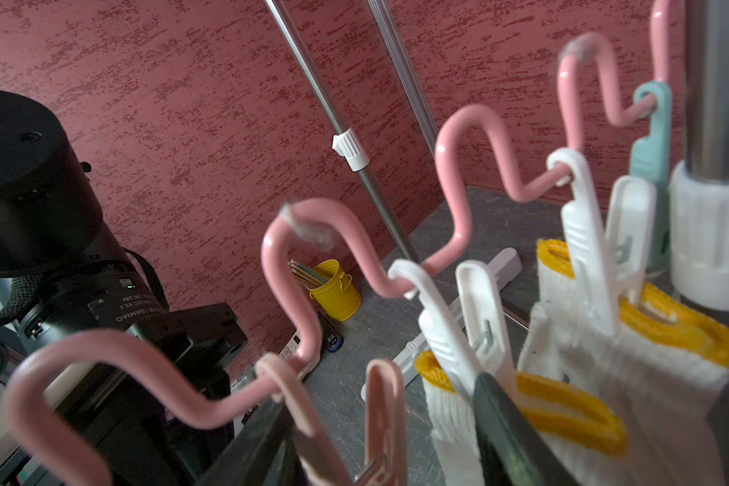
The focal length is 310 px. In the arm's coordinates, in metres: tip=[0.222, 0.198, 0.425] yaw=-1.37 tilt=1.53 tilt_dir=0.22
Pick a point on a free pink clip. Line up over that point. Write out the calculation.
Free pink clip: pixel (381, 425)
Going straight down, the gripper lands at: (387, 394)
Gap right in the picture ≈ -0.006 m
Gap up in the picture ≈ -0.003 m
Picture right, in the arm's axes = (cos(yaw), sin(yaw)) = (cos(-1.37), sin(-1.37)) = (0.199, -0.980)
Picture up, in the arm's axes = (-sin(yaw), cos(yaw)) = (0.980, 0.199)
Move = gap right × picture right + gap up × picture up = -0.006 × (0.199, -0.980) + (-0.003) × (0.980, 0.199) = (-0.004, 0.005) m
Target = tip + move = (0.222, 0.198) + (-0.004, 0.005) = (0.218, 0.203) m
Length of the move = √((-0.004)² + 0.005²) = 0.006 m
Lined up to begin with (within 0.02 m)? 0.006 < 0.02, so yes
